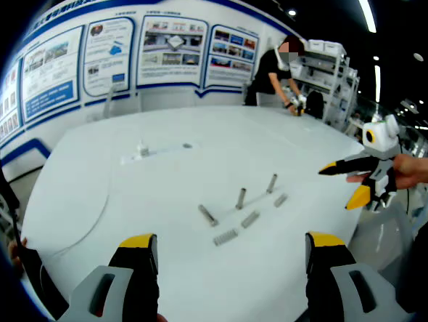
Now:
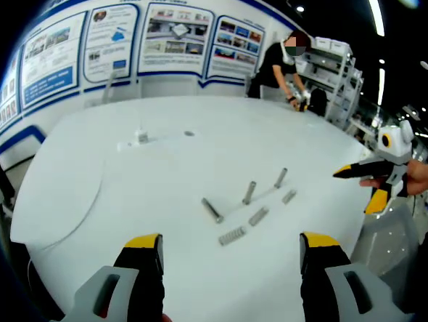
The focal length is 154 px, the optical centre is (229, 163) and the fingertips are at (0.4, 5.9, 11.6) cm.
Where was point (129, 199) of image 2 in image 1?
[133, 208]
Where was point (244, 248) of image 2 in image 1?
[237, 248]
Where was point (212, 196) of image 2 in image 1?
[208, 203]
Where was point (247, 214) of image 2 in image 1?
[240, 217]
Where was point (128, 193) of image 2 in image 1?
[132, 203]
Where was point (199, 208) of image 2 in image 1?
[195, 214]
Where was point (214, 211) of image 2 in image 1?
[209, 215]
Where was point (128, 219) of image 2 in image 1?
[131, 226]
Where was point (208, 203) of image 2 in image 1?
[204, 208]
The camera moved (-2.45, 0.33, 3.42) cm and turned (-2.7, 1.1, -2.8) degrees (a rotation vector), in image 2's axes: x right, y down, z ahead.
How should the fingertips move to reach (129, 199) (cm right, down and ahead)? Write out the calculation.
Same point in image 1: (133, 208)
Lens distortion: too large to triangulate
Depth by eye ≈ 25.8 cm
Right of the camera ≈ -20.1 cm
Down from the camera ≈ 7.3 cm
From the fingertips = (right, down, depth) - fingertips = (-20.1, 7.3, 25.8) - (0.4, 5.9, 11.6) = (-20.5, 1.4, 14.2) cm
Between the fingers? no
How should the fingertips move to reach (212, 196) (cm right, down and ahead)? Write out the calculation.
Same point in image 1: (208, 203)
Lens distortion: small
Corrected for the turn = (208, 203) rotated by (2.7, -1.1, 2.8) degrees = (203, 194)
Parallax in x = 203 - 212 = -9 px, too small to triangulate
Depth by eye ≈ 31.9 cm
Right of the camera ≈ -3.5 cm
Down from the camera ≈ 7.0 cm
From the fingertips = (right, down, depth) - fingertips = (-3.5, 7.0, 31.9) - (0.4, 5.9, 11.6) = (-3.9, 1.1, 20.3) cm
Between the fingers? no
